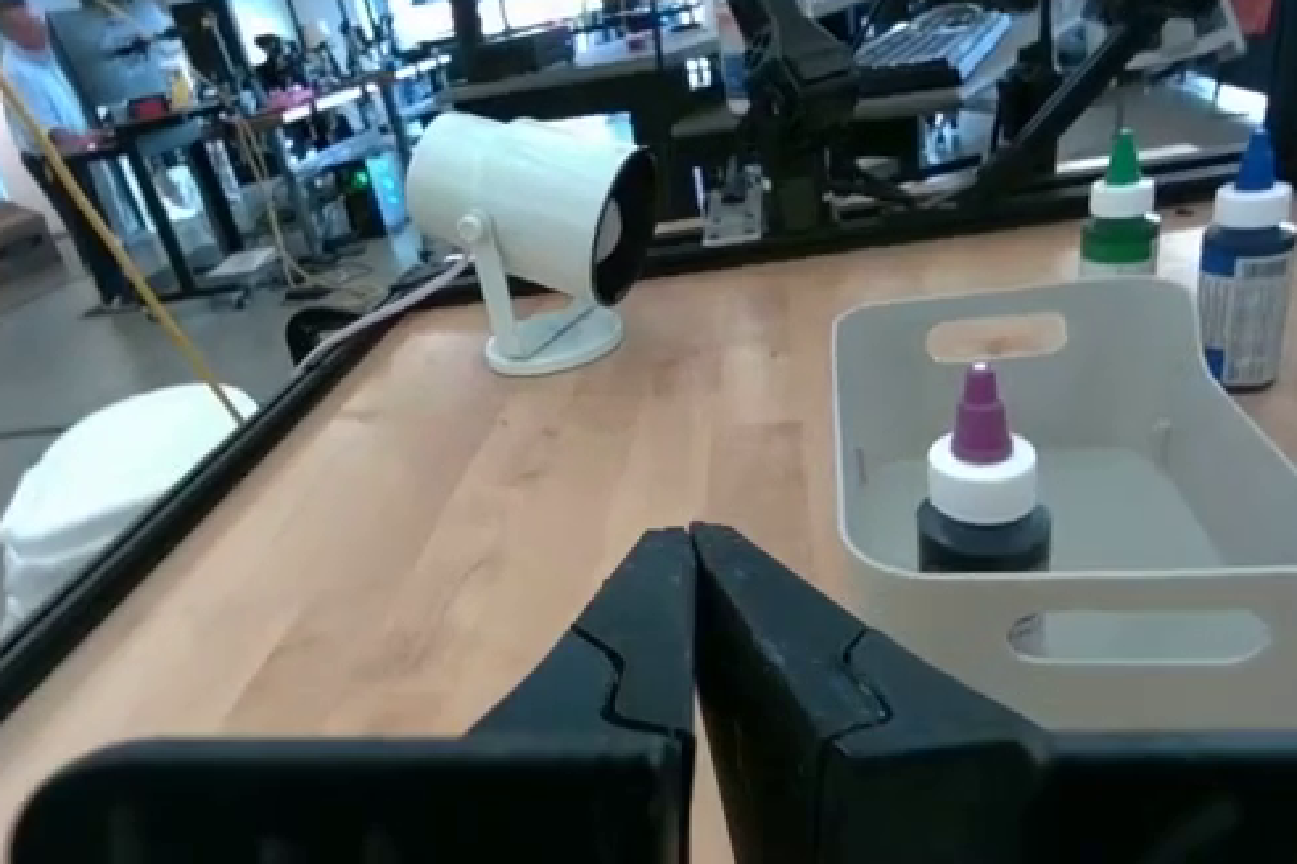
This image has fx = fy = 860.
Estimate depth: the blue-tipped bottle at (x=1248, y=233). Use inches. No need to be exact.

15 in.

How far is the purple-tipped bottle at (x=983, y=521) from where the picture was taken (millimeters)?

235 mm.

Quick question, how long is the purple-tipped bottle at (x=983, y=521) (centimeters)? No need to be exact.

6 cm.

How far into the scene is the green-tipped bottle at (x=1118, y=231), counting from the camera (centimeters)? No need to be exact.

44 cm.

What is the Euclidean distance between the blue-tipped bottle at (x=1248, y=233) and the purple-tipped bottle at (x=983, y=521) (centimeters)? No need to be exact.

27 cm.

